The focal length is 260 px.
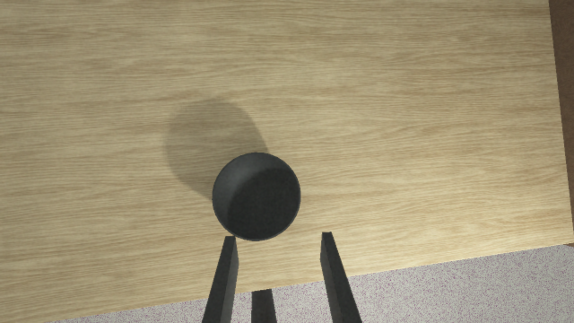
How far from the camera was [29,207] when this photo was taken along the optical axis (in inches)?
16.32

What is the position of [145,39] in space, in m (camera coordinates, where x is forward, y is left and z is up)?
(0.447, 0.246, 0.214)

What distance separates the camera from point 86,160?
42.8 centimetres

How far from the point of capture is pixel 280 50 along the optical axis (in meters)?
0.478

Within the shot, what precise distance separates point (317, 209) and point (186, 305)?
3.444ft

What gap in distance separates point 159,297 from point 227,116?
1.093ft

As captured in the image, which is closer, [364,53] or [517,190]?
[364,53]

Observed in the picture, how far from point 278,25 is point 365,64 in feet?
0.598

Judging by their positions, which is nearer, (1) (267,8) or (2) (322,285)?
(1) (267,8)

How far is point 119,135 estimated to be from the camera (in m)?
0.436

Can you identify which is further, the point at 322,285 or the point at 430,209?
the point at 322,285

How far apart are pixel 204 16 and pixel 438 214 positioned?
583 mm

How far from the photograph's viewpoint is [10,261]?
409 mm

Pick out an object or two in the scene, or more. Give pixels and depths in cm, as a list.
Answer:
- bowl (256, 196): 46.0 cm

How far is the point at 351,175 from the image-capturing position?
489 mm

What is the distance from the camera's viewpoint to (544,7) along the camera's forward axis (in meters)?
0.561

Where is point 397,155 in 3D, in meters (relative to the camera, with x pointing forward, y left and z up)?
(0.504, -0.218, 0.011)

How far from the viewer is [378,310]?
1.309 metres
